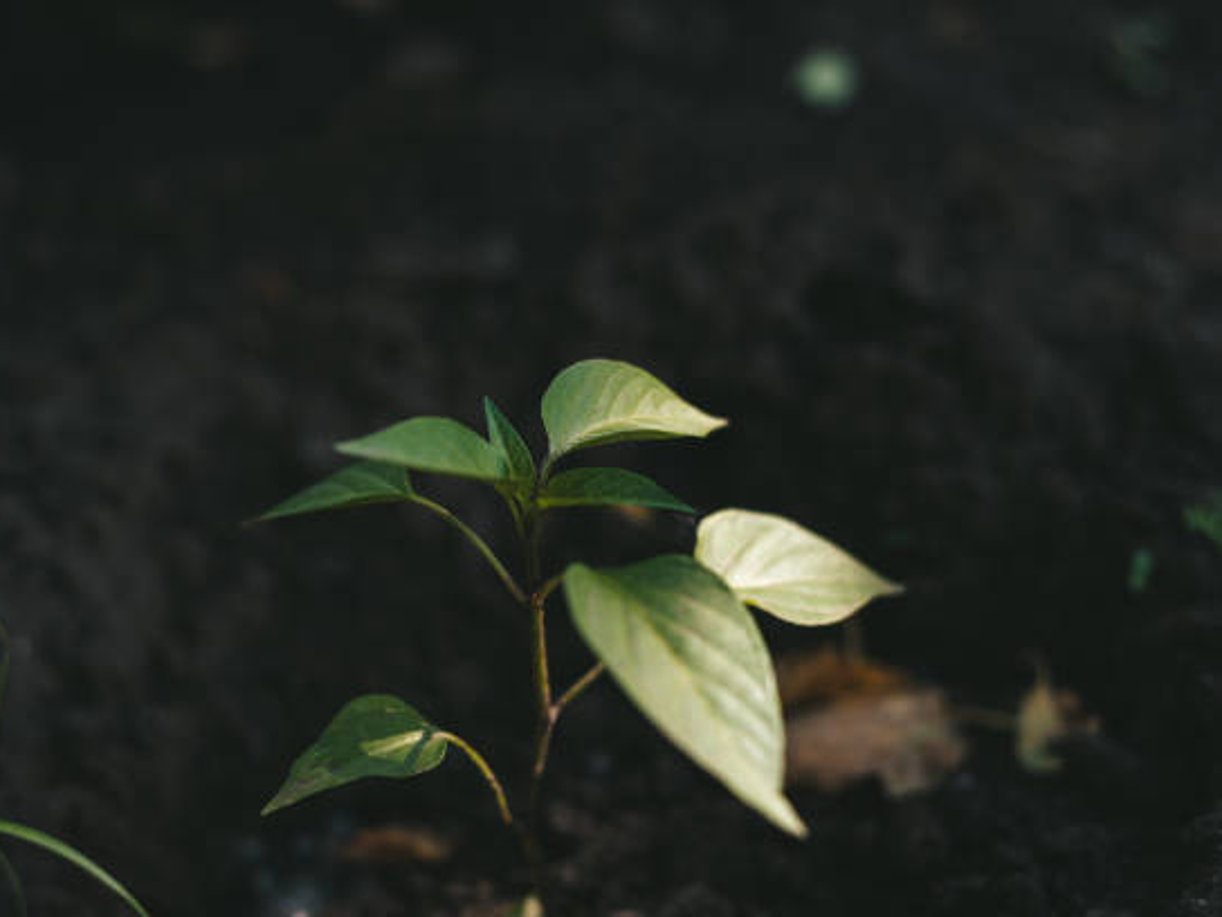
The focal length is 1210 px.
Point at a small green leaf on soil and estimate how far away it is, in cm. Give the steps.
Location: (365, 749)
Edge pixels: (263, 807), (432, 724)
Apparent size = sqrt((432 - 263)**2 + (807 - 724)**2) = 188 px
Real size ~ 4.8 cm
Depth = focal length * real size / apparent size = 1210 * 4.8 / 188 = 30.9 cm
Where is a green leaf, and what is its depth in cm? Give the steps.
Location: (690, 668)
Edge pixels: (580, 565), (805, 832)
Apparent size = sqrt((805 - 580)**2 + (832 - 565)**2) = 349 px
Real size ~ 7.1 cm
Depth = focal length * real size / apparent size = 1210 * 7.1 / 349 = 24.6 cm
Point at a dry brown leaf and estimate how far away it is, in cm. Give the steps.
Location: (874, 742)
Edge pixels: (789, 751), (958, 733)
Apparent size = sqrt((958 - 789)**2 + (751 - 733)**2) = 170 px
Real size ~ 5.8 cm
Depth = focal length * real size / apparent size = 1210 * 5.8 / 170 = 41.3 cm
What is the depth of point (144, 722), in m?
0.427
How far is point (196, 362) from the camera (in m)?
0.552
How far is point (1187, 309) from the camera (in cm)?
51.0
